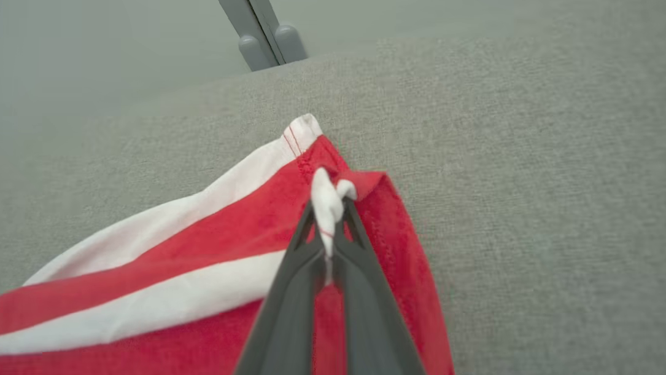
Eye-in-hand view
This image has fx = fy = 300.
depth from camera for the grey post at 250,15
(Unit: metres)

approx. 0.480 m

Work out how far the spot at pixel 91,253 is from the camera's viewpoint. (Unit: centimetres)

approx. 16.8 cm

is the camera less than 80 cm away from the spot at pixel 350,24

yes

